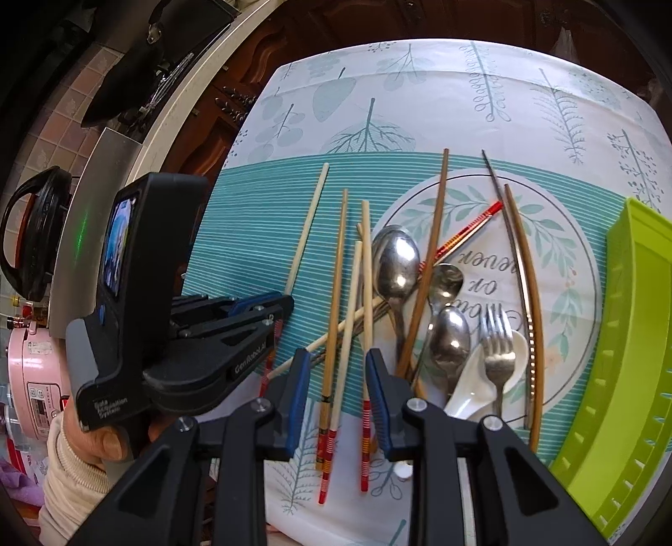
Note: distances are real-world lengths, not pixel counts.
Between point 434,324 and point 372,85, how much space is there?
0.28 meters

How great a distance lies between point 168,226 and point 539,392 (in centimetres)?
23.5

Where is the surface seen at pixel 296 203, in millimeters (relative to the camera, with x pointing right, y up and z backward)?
(-41, 86, -246)

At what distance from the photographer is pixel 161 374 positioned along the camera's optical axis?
0.09m

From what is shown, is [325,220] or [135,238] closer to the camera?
[135,238]

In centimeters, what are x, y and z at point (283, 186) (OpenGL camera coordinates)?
(-5.7, 11.1, -25.7)

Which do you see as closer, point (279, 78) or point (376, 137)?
point (376, 137)

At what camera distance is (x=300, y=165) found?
25.3cm

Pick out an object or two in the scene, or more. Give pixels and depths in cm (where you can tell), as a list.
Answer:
- green tray [630,335]
- pink cooker [29,377]
- kettle [33,234]
- fork [497,335]: 14.5 cm
- white spoon [474,386]: 14.7 cm

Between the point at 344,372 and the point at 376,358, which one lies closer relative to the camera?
the point at 376,358

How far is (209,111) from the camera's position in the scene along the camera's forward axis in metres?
0.35

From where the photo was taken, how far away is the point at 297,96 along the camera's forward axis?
28.3 centimetres

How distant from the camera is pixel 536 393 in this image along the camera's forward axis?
5.08 inches

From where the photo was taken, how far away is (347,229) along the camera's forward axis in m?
0.22

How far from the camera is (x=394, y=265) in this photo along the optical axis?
0.18m

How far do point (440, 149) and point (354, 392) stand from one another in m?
0.22

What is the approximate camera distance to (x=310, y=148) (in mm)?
251

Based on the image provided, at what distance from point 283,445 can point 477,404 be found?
5.44 inches
